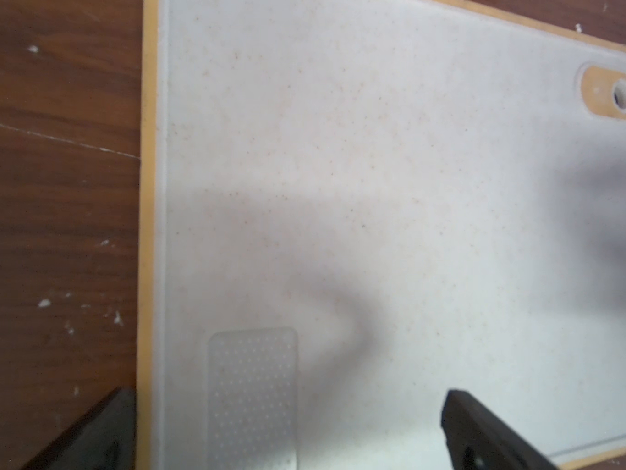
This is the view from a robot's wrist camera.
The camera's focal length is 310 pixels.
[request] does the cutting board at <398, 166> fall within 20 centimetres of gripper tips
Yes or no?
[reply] Yes.
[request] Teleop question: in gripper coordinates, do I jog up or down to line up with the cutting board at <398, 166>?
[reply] Up.
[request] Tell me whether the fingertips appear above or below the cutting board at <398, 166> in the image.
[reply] Below.
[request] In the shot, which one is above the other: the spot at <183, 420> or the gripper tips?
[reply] The gripper tips.
